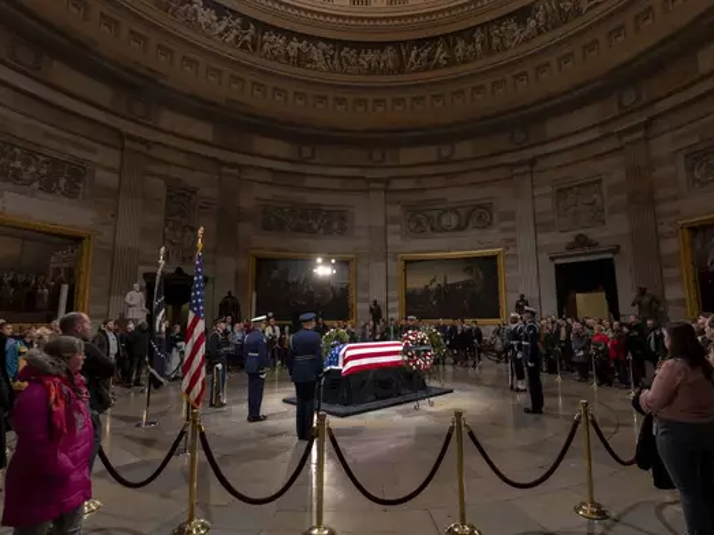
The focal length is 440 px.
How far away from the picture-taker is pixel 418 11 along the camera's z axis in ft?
68.6

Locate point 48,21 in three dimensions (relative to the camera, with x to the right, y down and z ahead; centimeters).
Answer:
(-918, -737, 1359)

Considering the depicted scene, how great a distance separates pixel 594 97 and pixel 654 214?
5.33 metres

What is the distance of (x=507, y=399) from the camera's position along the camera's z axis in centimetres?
957

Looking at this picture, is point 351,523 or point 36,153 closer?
point 351,523

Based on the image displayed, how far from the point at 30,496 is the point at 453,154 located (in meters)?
20.2

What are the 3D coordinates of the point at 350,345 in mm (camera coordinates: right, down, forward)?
(-121, 1619, 9000)

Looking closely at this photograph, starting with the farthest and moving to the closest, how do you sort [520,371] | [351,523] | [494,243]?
[494,243] → [520,371] → [351,523]

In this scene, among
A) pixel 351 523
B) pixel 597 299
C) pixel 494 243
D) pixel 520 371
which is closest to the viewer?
pixel 351 523

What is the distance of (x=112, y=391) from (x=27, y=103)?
30.0ft

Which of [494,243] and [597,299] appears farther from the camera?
[494,243]

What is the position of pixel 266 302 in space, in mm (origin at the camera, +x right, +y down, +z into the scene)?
(-3863, 1511, 19158)

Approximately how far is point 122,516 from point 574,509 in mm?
4384

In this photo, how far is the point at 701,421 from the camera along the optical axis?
9.70ft

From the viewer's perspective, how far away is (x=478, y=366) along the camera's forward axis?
15.4 meters

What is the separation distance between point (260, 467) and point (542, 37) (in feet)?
63.6

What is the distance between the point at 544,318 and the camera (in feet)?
50.6

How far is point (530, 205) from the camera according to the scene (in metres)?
18.2

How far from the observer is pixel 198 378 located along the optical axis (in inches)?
259

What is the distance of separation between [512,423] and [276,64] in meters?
18.4

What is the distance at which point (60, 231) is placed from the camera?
13905mm

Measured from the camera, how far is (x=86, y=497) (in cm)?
291

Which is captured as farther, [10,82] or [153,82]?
[153,82]
